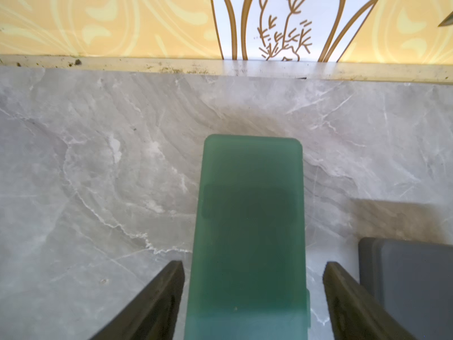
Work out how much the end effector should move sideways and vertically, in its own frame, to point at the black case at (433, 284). It's 10.7 centimetres to the right and 2.1 centimetres down in the gripper's frame.
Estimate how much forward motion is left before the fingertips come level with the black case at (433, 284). Around 0.8 centimetres to go.
